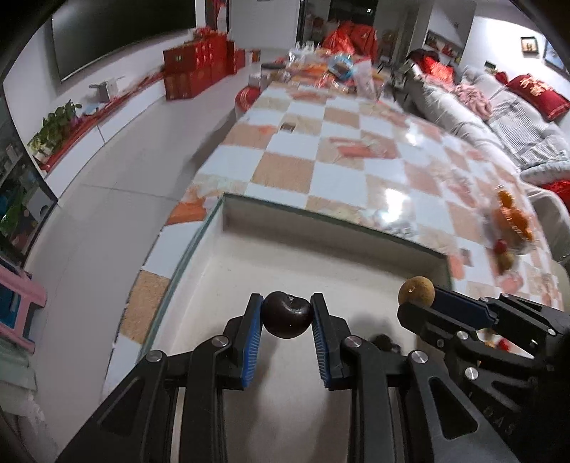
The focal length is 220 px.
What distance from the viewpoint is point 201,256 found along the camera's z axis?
0.521 feet

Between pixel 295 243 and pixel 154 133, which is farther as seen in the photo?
pixel 154 133

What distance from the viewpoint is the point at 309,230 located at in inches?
7.17

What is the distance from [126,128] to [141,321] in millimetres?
1931

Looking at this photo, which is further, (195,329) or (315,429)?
(195,329)

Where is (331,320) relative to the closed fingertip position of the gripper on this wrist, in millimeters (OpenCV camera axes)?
(21, 1, -35)

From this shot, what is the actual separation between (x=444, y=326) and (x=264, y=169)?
23.1 centimetres

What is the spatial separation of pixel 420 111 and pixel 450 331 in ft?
7.590

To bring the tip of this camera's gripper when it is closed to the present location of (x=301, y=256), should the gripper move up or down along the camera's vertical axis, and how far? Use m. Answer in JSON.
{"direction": "up", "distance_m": 0.024}

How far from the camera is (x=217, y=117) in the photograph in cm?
136.7

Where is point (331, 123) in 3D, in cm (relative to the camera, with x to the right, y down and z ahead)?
(7.3, -20.1, 32.3)

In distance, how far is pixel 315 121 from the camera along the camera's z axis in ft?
1.051

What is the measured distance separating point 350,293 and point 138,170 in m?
1.357

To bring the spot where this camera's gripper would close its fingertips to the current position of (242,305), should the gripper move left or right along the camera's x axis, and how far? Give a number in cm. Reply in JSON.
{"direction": "left", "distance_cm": 3.3}

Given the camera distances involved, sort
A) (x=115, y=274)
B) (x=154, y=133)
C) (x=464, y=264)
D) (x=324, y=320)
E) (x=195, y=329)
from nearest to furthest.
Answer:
1. (x=324, y=320)
2. (x=195, y=329)
3. (x=464, y=264)
4. (x=115, y=274)
5. (x=154, y=133)

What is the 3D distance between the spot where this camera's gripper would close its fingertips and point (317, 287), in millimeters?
48

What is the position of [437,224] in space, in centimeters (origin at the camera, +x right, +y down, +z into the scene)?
(18.8, -2.4, 22.7)

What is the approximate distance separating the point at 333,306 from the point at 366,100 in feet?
1.502

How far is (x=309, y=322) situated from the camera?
109mm

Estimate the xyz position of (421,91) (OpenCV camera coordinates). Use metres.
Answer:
(1.320, -1.500, 1.471)

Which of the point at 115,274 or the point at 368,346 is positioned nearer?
the point at 368,346

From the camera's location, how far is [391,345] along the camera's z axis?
0.146 meters

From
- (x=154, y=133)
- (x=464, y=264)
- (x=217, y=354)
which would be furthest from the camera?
(x=154, y=133)

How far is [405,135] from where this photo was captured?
337mm

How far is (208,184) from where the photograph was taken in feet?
0.737

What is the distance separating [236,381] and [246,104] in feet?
3.131

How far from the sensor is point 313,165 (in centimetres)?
25.6
